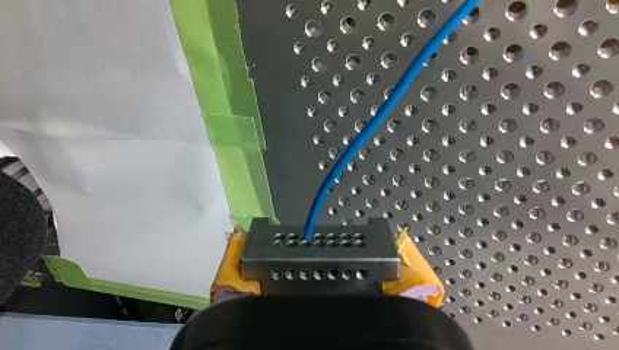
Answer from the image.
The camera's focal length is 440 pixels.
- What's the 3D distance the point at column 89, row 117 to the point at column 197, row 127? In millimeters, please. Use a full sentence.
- The distance of the point at column 89, row 117 from the point at column 197, row 127 is about 106 mm.
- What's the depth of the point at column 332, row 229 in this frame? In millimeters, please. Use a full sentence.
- In camera coordinates, the point at column 332, row 229 has a depth of 123 mm.
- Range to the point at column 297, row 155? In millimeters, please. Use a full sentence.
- The point at column 297, row 155 has a depth from the camera of 297 mm.
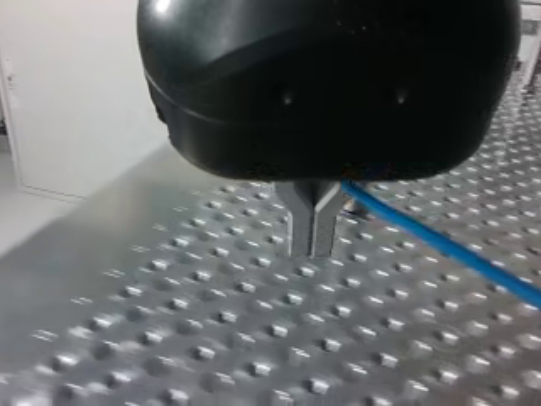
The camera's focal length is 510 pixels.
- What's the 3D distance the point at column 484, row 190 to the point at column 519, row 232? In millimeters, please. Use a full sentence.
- The distance of the point at column 484, row 190 from the point at column 519, row 232 is about 49 mm.
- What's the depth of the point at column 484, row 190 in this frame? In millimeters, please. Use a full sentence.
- In camera coordinates, the point at column 484, row 190 has a depth of 307 mm.
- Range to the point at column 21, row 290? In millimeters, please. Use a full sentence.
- The point at column 21, row 290 has a depth from the camera of 198 mm.
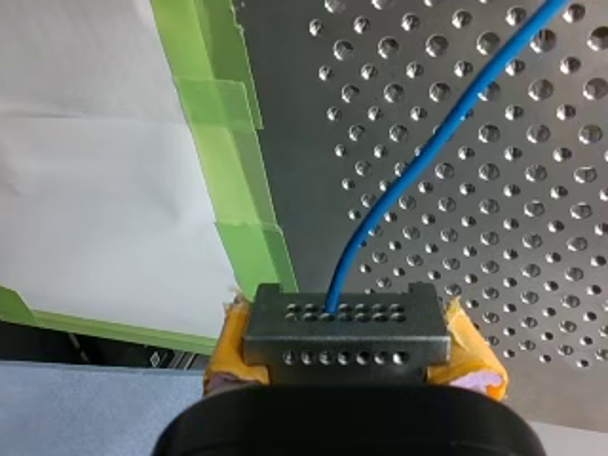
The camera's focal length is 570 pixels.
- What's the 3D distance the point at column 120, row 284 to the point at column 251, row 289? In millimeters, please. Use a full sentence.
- The distance of the point at column 120, row 284 from the point at column 251, row 289 is about 120 mm.
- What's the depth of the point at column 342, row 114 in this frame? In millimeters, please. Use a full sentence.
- In camera coordinates, the point at column 342, row 114 has a depth of 269 mm.
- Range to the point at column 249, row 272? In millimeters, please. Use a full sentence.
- The point at column 249, row 272 has a depth from the camera of 371 mm.
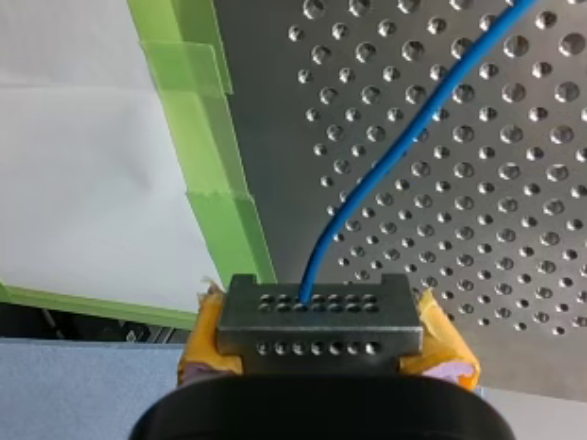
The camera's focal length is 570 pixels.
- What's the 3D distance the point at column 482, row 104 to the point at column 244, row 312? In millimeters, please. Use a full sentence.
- The distance of the point at column 482, row 104 from the point at column 244, row 312 is about 172 mm.
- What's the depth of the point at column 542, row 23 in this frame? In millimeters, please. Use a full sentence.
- In camera coordinates, the point at column 542, row 23 has a depth of 215 mm.
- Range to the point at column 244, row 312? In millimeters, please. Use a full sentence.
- The point at column 244, row 312 has a depth from the camera of 116 mm.
